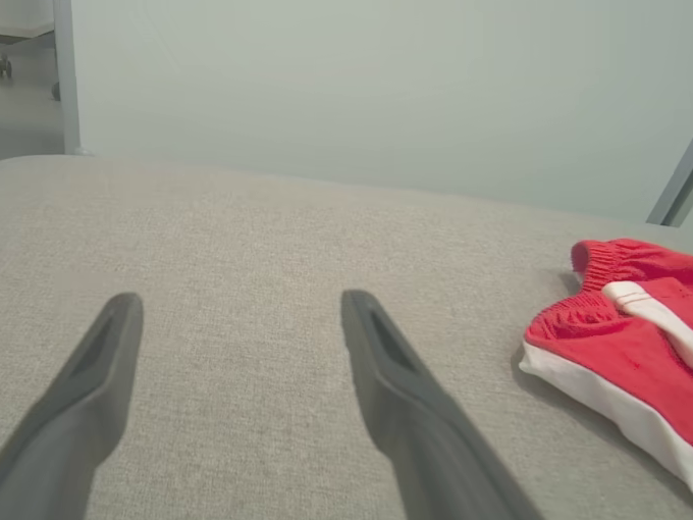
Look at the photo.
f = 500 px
What's the depth to point (x=660, y=320), in mm? A rough figure will do.
311 millimeters
Estimate how far from the lens point (x=60, y=440) is. Answer in mm. A rough figure will do.
64 millimeters
Give me the depth of point (x=320, y=18). Answer in mm. A rough figure will do.
733 millimeters
Check which of point (x=182, y=455) and point (x=54, y=149) is farther from the camera.
point (x=54, y=149)
